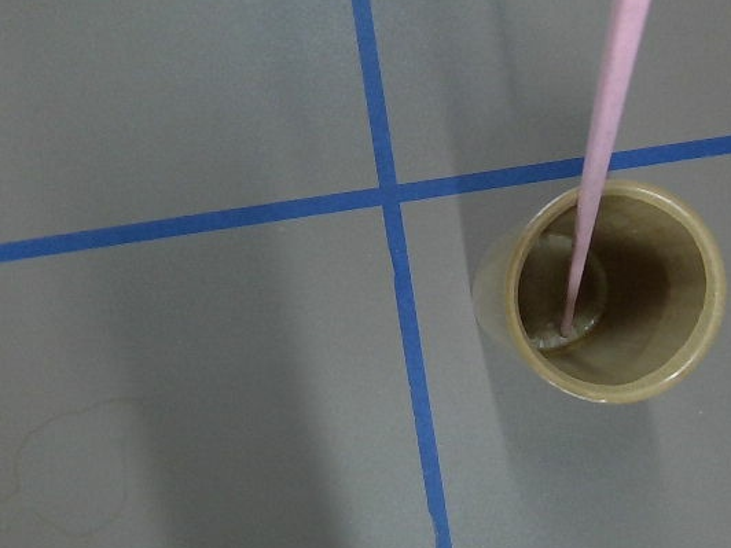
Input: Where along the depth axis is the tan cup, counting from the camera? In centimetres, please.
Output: 28.7 cm.
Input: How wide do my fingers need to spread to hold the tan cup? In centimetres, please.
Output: 8.0 cm.
